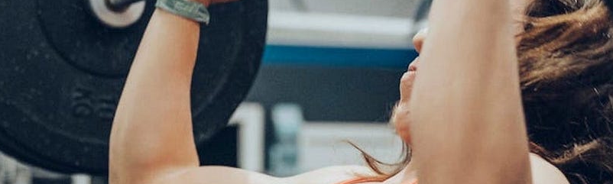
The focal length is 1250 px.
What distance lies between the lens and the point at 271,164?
6149mm

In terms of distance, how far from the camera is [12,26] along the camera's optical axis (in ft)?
5.75

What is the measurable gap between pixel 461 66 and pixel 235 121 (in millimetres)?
4927

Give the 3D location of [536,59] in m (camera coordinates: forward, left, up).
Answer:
(1.37, -0.25, 0.04)

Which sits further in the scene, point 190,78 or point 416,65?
point 190,78

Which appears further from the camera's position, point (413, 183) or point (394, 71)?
point (394, 71)

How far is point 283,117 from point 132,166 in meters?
4.51

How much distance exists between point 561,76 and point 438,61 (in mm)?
359

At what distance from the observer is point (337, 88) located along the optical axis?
20.6 ft

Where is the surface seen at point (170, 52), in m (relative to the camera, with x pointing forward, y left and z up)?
(1.62, 0.18, 0.05)

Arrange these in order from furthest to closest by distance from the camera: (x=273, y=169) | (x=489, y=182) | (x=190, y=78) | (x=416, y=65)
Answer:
(x=273, y=169)
(x=190, y=78)
(x=416, y=65)
(x=489, y=182)

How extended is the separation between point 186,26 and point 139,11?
0.25 meters

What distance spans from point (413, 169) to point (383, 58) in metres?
4.61

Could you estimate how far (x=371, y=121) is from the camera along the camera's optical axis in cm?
639

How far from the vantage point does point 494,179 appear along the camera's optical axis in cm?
104

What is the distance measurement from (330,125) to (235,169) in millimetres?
4490

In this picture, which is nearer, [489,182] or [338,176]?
[489,182]

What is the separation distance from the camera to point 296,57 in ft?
19.5

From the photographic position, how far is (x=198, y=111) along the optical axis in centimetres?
183

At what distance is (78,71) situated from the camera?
180 cm

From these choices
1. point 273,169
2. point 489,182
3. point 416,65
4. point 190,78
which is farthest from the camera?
point 273,169

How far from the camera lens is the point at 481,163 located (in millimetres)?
1029

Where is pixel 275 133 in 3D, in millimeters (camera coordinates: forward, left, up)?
(6166, 153, -204)
